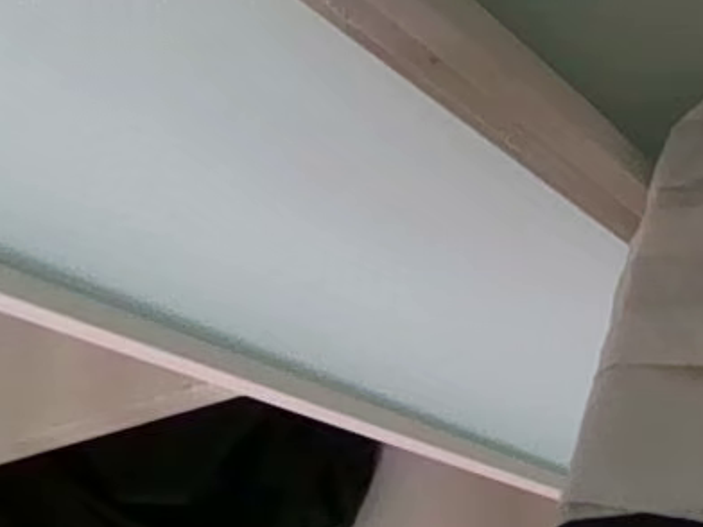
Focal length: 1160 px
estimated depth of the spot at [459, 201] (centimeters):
22.0
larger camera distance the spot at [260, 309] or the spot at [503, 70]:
spot at [260, 309]
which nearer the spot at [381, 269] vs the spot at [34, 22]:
spot at [34, 22]
